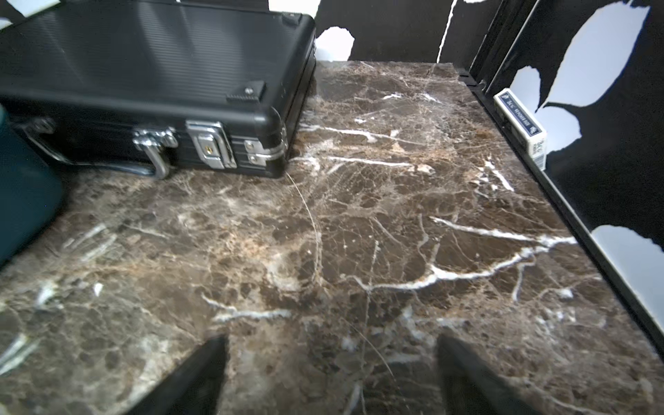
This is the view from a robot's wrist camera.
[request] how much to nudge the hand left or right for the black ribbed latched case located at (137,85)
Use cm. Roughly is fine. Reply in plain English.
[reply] 15 centimetres to the left, approximately.
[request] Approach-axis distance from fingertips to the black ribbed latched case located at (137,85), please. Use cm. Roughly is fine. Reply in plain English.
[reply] 14 centimetres in the pointing direction.
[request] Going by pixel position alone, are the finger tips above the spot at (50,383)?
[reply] Yes.
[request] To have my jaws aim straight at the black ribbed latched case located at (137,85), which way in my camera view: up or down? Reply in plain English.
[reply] Should be up.
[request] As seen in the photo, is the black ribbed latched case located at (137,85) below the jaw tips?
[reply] No.
